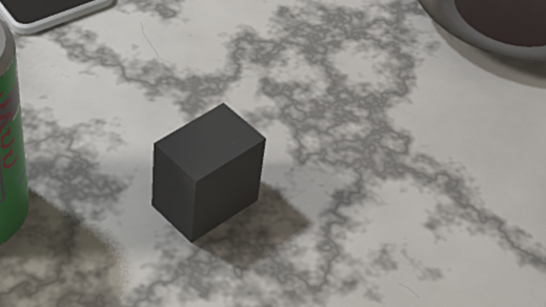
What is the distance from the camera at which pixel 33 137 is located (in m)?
0.644

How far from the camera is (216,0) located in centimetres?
74.2

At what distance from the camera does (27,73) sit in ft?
2.228

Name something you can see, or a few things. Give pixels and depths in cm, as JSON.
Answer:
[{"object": "block", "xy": [207, 171], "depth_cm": 57.2}]

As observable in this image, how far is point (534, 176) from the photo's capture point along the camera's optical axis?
0.663m

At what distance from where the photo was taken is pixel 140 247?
1.963 feet

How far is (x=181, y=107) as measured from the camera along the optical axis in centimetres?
67.2

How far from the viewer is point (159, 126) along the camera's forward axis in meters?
0.660

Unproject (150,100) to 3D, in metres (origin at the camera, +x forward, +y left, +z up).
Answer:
(0.674, 0.073, 0.032)

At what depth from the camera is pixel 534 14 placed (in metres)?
0.757

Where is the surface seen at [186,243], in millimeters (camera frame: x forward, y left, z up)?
(603, 46, -48)
